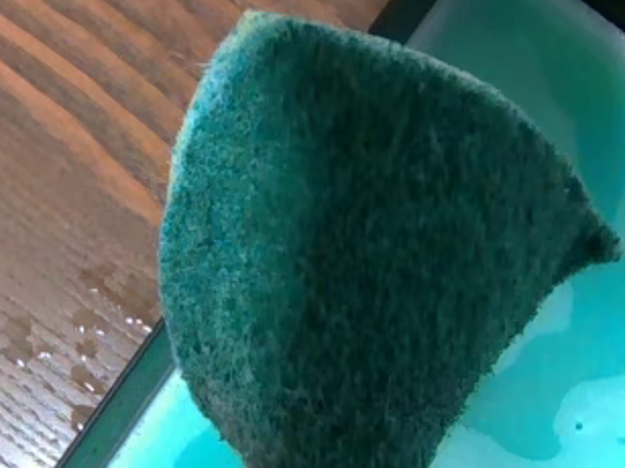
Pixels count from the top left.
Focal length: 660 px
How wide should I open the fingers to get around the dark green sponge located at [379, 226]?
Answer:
Approx. 4.2 cm
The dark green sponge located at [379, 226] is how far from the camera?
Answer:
Approx. 7.2 cm
